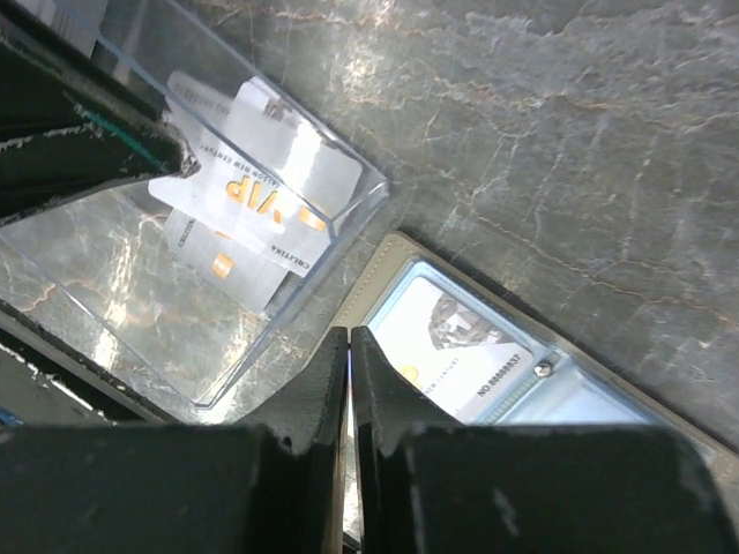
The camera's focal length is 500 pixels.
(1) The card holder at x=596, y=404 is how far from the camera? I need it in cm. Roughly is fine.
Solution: Roughly 20 centimetres.
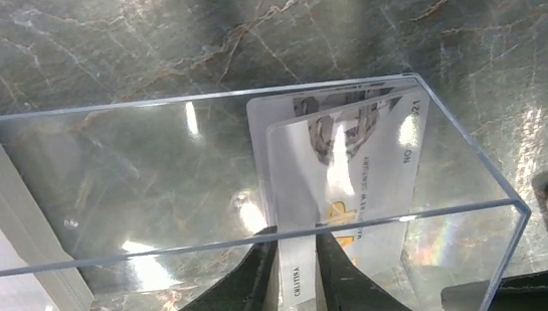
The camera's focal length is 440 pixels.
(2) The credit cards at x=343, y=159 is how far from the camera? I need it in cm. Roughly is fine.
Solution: Roughly 15 centimetres.
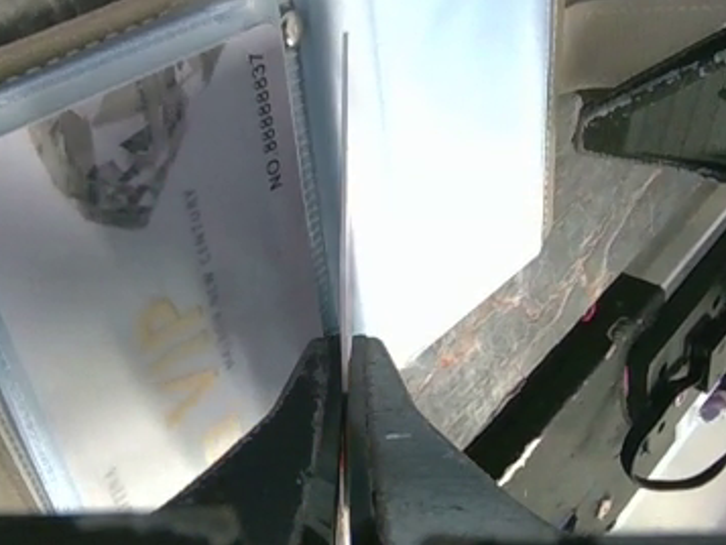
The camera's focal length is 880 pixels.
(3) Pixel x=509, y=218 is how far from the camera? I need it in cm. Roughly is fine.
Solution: Roughly 22 centimetres.
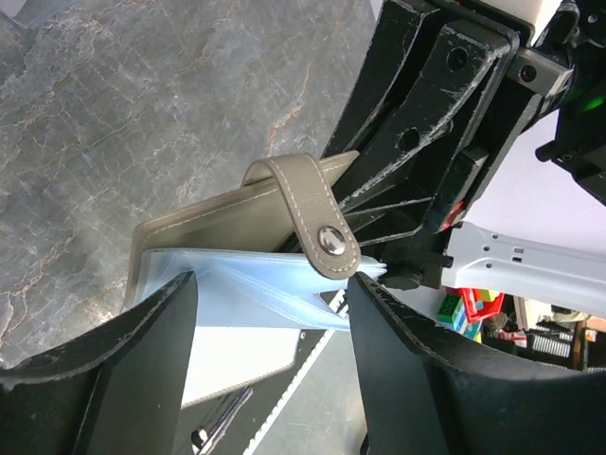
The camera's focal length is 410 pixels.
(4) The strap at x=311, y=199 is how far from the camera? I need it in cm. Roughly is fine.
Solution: Roughly 13 centimetres.
